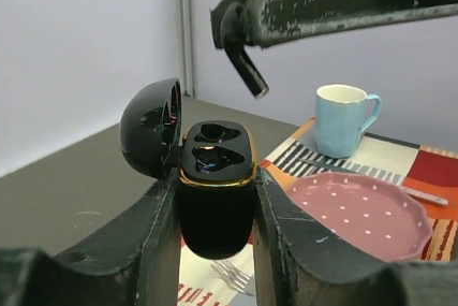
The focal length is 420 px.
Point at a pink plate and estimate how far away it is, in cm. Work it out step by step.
Pixel: (367, 210)
Endpoints: (308, 177), (425, 244)
Span in the image = sqrt((425 - 308)^2 + (244 - 177)^2) = 135 px
True span ≈ 18.2 cm
Depth = focal length * true span / span in the image = 420 * 18.2 / 135 = 56.6 cm
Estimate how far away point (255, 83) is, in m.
0.139
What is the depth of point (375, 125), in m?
0.814
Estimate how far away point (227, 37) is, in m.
0.134
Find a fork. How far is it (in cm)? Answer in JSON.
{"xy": [236, 279], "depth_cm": 47.8}
